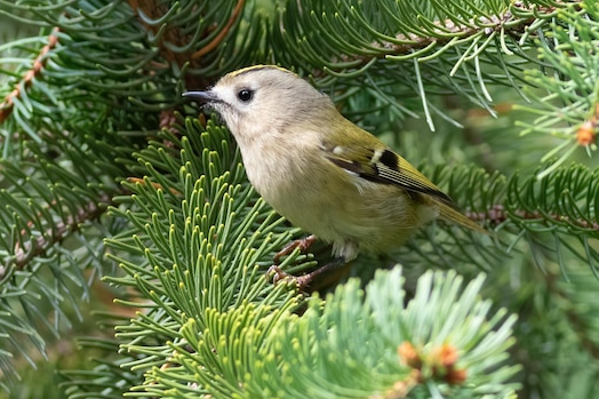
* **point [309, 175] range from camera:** 0.298 m.
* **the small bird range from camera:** 0.303 m.
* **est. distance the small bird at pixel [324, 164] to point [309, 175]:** 0.007 m.
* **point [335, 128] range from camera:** 0.307 m.
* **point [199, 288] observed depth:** 0.228 m.
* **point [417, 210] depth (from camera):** 0.315 m.
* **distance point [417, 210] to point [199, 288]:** 0.104 m.
